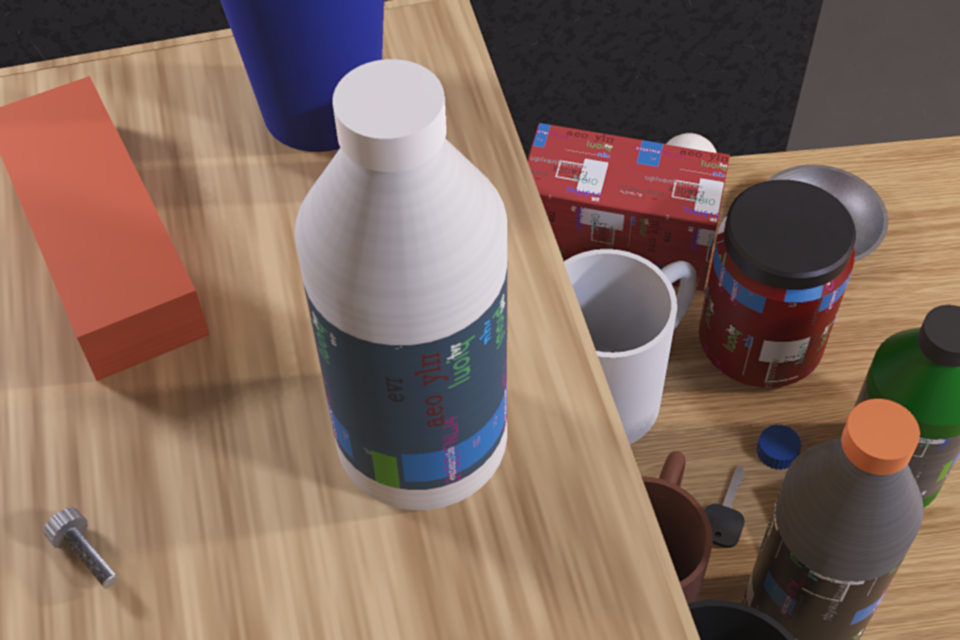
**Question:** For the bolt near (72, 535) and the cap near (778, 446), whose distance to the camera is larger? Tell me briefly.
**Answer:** The cap is the more distant one.

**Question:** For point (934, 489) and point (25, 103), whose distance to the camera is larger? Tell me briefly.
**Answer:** Point (934, 489) is the more distant one.

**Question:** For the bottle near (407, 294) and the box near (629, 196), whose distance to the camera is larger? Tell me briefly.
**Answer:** The box is the more distant one.

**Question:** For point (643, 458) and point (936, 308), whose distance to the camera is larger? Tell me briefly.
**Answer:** Point (643, 458) is the more distant one.

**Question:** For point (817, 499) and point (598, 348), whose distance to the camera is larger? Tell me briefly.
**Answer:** Point (598, 348) is the more distant one.

